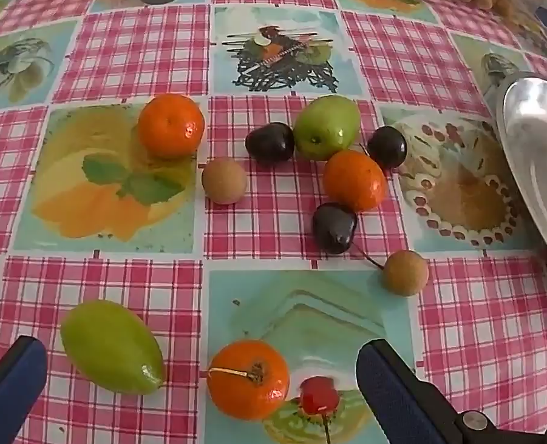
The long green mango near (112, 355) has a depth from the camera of 14 centimetres.
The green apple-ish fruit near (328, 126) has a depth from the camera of 21 centimetres.
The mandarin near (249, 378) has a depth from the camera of 15 centimetres.
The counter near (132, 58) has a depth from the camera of 27 centimetres.
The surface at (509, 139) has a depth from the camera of 27 centimetres.
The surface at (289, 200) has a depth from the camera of 23 centimetres.
